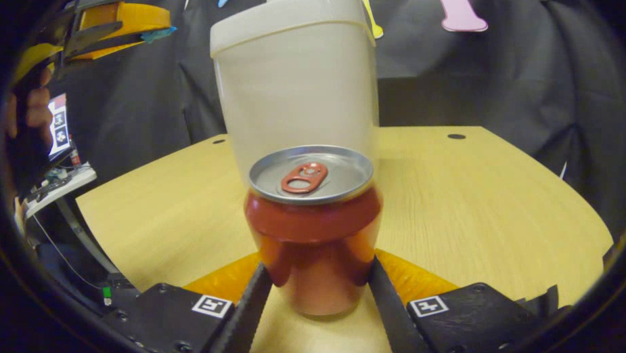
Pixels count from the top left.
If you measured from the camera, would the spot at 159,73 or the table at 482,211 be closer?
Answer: The table at 482,211
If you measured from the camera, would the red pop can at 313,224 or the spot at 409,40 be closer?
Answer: The red pop can at 313,224
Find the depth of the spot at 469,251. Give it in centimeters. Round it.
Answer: 16 centimeters
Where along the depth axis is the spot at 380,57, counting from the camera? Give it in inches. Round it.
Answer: 23 inches
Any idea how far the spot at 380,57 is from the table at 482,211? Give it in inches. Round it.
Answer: 24 inches
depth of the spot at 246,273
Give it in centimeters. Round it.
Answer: 11 centimeters
